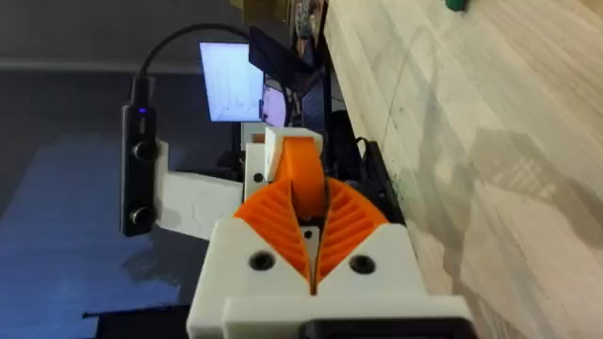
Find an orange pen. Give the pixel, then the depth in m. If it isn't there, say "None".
None
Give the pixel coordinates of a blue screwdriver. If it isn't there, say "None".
None
